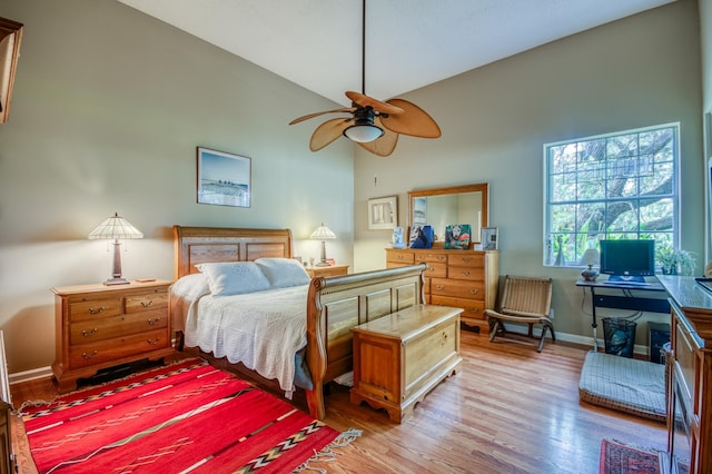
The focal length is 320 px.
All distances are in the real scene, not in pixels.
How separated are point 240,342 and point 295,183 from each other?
289 centimetres

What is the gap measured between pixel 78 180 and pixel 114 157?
379 mm

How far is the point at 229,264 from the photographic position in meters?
3.51

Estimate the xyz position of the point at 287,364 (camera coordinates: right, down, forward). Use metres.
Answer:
(-0.46, 0.86, 2.20)

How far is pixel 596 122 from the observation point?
369 cm

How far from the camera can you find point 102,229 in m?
2.88

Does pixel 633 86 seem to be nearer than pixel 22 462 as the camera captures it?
No

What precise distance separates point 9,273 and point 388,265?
4.11 metres

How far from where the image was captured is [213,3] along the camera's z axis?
3.28 m

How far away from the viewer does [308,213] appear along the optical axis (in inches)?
204

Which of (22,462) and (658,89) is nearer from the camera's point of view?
(22,462)

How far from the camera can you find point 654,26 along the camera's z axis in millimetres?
3367

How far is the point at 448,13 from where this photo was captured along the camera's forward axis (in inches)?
135

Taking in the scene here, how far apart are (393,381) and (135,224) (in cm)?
300

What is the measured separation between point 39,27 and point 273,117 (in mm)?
2413

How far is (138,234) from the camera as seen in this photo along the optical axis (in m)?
3.00

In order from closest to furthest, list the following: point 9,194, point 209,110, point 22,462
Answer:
1. point 22,462
2. point 9,194
3. point 209,110

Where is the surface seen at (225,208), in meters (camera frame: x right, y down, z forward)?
(-1.66, -0.36, 4.12)

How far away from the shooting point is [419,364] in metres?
2.41

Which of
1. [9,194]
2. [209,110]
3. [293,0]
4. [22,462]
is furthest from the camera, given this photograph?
[209,110]

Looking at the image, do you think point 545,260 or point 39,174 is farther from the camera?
point 545,260

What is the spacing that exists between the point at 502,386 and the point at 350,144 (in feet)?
15.1

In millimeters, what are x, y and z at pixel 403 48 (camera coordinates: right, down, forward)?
(587, -2342, 4035)
